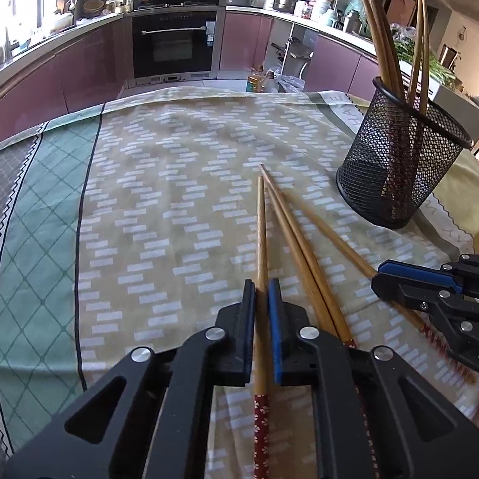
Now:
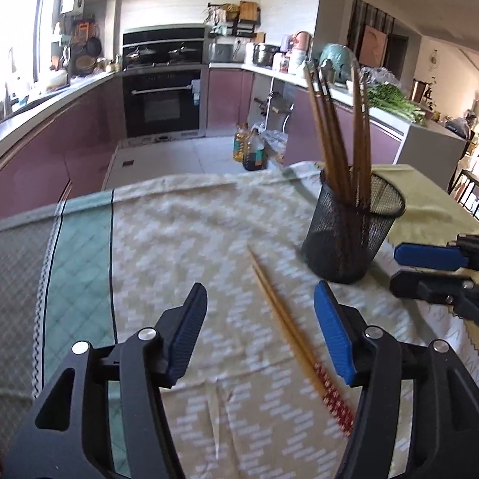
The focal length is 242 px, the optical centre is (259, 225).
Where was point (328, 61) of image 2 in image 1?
[355, 12]
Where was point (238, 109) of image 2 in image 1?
[253, 53]
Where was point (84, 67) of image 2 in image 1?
[92, 10]
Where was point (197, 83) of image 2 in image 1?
[212, 25]
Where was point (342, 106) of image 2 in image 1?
[365, 55]
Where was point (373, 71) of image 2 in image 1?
[402, 29]
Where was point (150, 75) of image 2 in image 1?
[162, 15]
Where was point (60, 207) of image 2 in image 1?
[42, 126]
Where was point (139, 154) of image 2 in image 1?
hidden
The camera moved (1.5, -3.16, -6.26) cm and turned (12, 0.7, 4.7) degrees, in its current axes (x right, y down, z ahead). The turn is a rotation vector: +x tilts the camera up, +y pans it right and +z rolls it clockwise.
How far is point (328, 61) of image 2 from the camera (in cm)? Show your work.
Match in image 1: (355, 12)
Lens distortion: too large to triangulate
Depth ≈ 116.0 cm
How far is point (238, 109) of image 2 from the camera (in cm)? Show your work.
Match in image 1: (253, 53)
Lens distortion: too large to triangulate
Depth ≈ 225.1 cm
